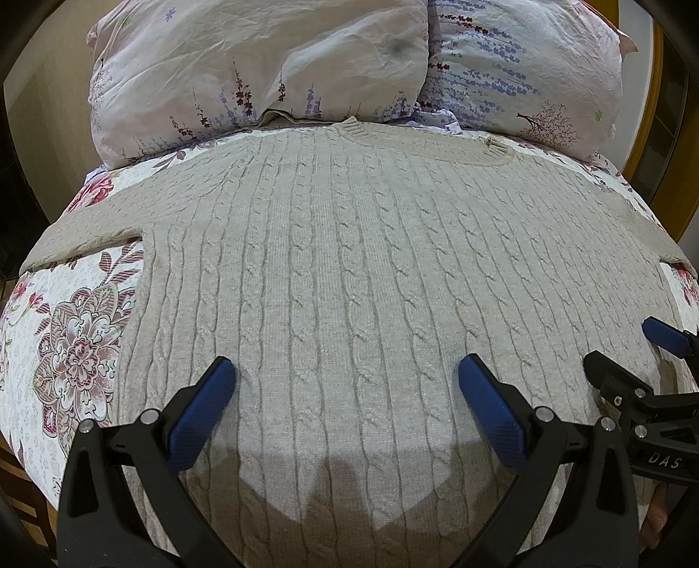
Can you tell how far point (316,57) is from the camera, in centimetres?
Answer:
21.5 cm
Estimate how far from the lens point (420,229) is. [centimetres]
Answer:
16.0 cm
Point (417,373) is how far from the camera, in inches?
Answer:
4.2 in
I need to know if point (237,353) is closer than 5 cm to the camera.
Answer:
no
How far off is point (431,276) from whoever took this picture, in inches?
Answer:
5.4 in
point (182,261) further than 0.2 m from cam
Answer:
no
